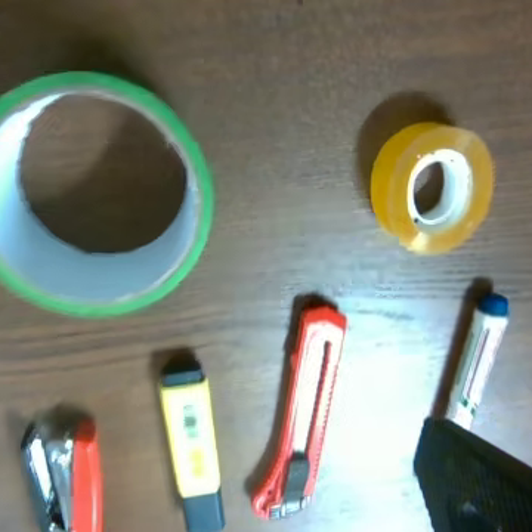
Input: If the yellow cutter at pixel (191, 442) should be pushed toward the smaller yellow tape roll at pixel (432, 186), do the fingers go on its left or right side in the camera image?
Output: Left
Input: Reading the image from its right edge, does the green tape roll at pixel (87, 192) come later than the yellow cutter at pixel (191, 442)?
Output: Yes
Input: Knock the green tape roll at pixel (87, 192) into the red cutter at pixel (300, 407): which way does the red cutter at pixel (300, 407) go on camera, left or right?
Output: Right
Input: If the camera were centred on the red cutter at pixel (300, 407) and should pan to centre the smaller yellow tape roll at pixel (432, 186), which pan direction would be an error, right or left?
Output: Left
